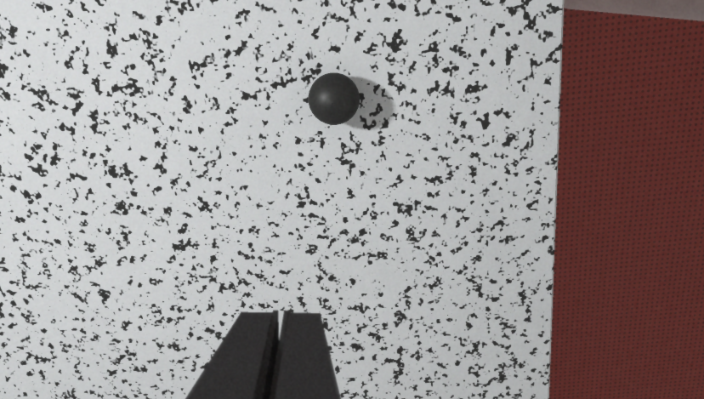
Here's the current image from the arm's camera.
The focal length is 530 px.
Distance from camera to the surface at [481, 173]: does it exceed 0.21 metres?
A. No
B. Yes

B

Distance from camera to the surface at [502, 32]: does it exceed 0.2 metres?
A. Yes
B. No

A

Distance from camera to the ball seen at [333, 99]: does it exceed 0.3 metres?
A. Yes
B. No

A

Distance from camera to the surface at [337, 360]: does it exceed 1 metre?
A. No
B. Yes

A

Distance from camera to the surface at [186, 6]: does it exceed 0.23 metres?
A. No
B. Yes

B

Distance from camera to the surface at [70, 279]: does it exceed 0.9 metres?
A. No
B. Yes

A

